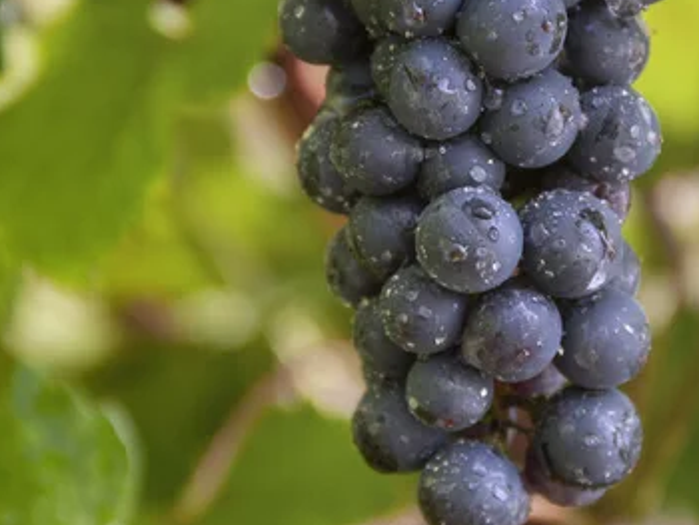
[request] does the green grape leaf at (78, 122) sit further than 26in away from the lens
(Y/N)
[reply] N
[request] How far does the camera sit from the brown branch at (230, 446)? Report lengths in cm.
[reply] 36.6
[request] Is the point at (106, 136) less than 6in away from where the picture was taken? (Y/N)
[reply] N
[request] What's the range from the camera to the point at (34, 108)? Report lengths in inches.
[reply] 13.8
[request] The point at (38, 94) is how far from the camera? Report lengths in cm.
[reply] 35.1
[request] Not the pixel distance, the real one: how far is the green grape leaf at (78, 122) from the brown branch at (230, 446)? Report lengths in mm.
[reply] 69
